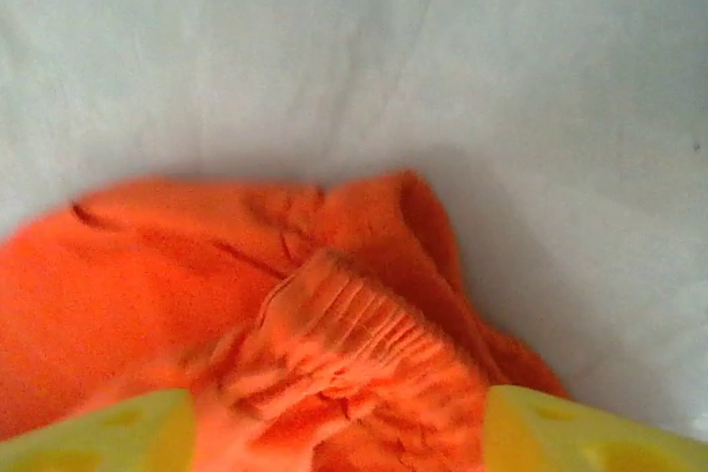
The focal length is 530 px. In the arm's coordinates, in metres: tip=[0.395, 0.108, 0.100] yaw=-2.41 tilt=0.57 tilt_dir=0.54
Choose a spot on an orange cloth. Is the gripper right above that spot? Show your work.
Orange cloth: at (312, 315)
Spot straight below the gripper: (486, 246)
Gap right in the picture: about -0.030 m
Gap up in the picture: about -0.008 m
Picture right, in the arm's axes = (cos(yaw), sin(yaw)) = (cos(-2.41), sin(-2.41)) = (-0.744, -0.668)
Picture up, in the arm's axes = (-sin(yaw), cos(yaw)) = (0.668, -0.744)
Move = gap right * picture right + gap up * picture up = -0.030 * (-0.744, -0.668) + (-0.008) * (0.668, -0.744) = (0.017, 0.026) m
Target = tip + move = (0.395, 0.108) + (0.017, 0.026) = (0.412, 0.134) m
Length of the move = sqrt(0.017^2 + 0.026^2) = 0.031 m
Lined up (within 0.02 m)? 0.031 >= 0.02, so no
